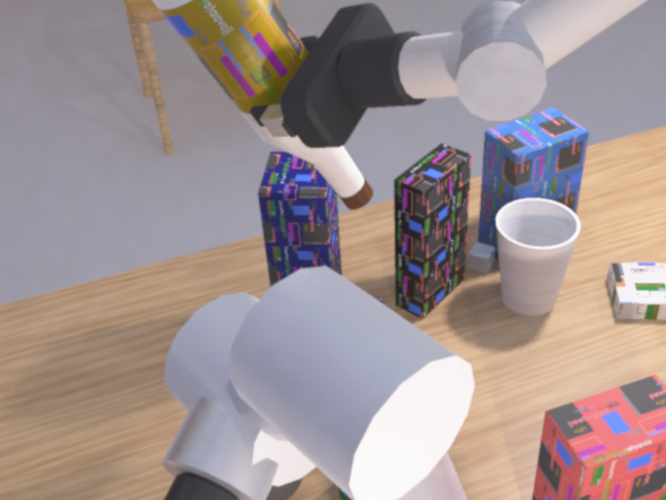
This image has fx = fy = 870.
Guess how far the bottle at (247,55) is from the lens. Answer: It's roughly 674 millimeters from the lens.
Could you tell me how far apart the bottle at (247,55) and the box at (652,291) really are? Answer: Approximately 572 millimeters.
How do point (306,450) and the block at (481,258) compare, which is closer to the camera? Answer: Point (306,450) is the nearer one.
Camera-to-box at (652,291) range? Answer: The depth is 990 millimeters.
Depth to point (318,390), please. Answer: About 403 millimeters.
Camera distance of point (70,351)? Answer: It's 1004 millimeters away.
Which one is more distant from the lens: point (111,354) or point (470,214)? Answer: Point (470,214) is the farther one.
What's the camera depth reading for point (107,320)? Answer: Around 1040 millimeters.
